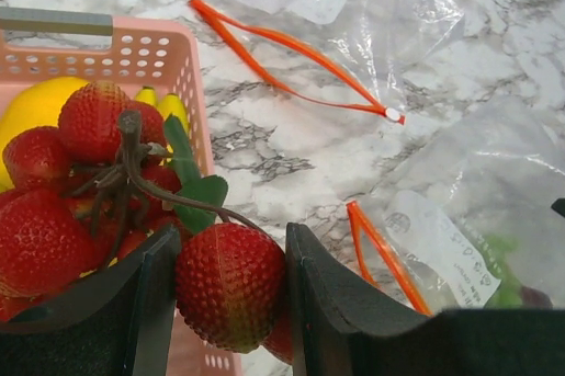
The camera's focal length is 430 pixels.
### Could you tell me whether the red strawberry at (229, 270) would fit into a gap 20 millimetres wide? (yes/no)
no

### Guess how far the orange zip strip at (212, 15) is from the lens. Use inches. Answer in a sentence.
Relative to the camera, the orange zip strip at (212, 15) sits at a depth of 18.1 inches.

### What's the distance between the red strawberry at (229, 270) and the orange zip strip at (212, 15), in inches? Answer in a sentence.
Going straight from the red strawberry at (229, 270) to the orange zip strip at (212, 15) covers 15.6 inches.

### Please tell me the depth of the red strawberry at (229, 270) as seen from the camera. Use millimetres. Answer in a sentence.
The estimated depth of the red strawberry at (229, 270) from the camera is 121 millimetres.

